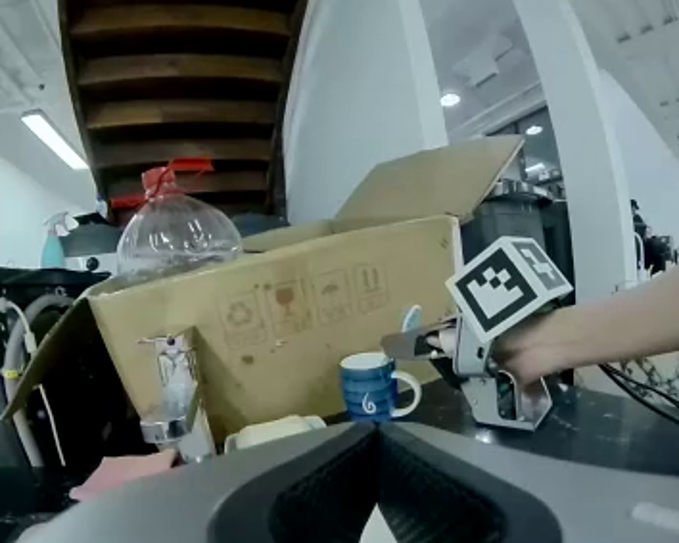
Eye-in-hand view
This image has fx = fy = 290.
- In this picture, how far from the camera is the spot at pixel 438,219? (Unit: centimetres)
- 43.9 centimetres.
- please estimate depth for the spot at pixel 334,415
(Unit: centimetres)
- Close to 39.9 centimetres.
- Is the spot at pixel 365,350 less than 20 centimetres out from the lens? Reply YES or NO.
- NO
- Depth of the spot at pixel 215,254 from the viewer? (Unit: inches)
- It's about 19.6 inches away.
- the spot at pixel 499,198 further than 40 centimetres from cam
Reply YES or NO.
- YES
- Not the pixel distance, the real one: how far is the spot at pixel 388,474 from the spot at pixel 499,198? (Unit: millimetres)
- About 1049 millimetres, straight-line.
